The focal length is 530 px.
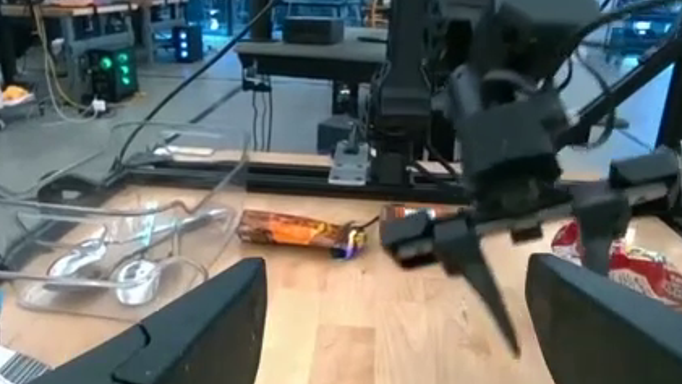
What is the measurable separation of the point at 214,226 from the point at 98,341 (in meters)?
0.19

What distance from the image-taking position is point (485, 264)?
12.66 inches

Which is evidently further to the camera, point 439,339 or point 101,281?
point 101,281

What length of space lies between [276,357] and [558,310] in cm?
34.2

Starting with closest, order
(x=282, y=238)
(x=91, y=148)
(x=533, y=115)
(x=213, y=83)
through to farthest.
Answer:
(x=533, y=115) → (x=282, y=238) → (x=91, y=148) → (x=213, y=83)

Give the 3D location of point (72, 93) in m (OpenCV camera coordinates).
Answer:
(-2.178, -0.802, 4.224)

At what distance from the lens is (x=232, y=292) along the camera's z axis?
0.09m

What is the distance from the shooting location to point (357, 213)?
659 millimetres

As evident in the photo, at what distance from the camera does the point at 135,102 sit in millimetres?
4407

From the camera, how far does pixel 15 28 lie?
394.2 cm

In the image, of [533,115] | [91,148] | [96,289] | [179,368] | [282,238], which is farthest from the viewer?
[91,148]

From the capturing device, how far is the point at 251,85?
1177 millimetres

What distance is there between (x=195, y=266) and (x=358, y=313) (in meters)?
0.17

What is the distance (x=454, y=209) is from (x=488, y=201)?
36.5 centimetres

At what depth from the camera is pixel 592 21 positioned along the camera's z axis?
29.5 cm

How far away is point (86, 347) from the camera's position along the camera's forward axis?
0.41 metres

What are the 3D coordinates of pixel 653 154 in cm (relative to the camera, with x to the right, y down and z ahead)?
(18.2, -2.2, 30.1)

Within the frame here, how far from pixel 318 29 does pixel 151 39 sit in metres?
4.66

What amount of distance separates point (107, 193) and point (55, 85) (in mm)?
4026

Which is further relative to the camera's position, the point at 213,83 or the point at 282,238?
the point at 213,83

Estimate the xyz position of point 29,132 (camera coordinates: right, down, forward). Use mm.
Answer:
(-2192, -423, 3678)

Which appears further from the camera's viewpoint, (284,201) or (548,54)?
(284,201)

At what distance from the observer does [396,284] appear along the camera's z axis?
50.9 centimetres
